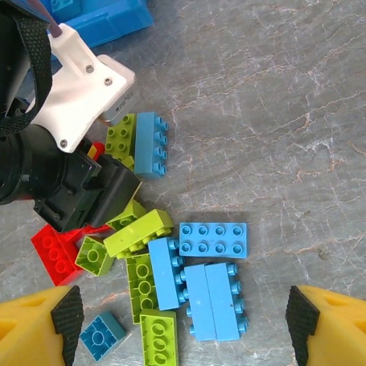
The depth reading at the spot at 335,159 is 0.290 m.
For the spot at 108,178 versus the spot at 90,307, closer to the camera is the spot at 108,178.
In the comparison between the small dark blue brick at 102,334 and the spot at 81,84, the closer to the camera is the spot at 81,84.
